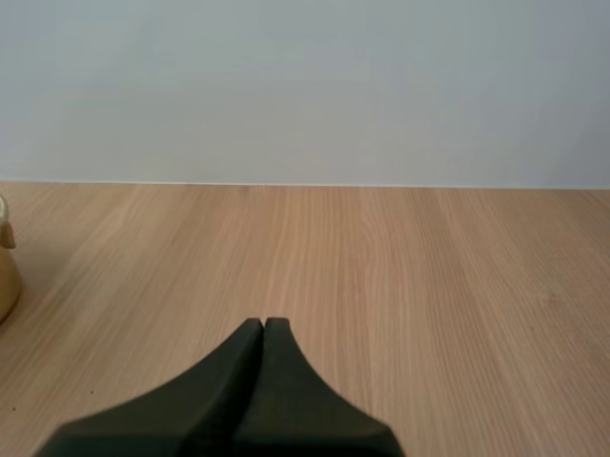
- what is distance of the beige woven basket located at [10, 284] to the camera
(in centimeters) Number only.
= 27.3
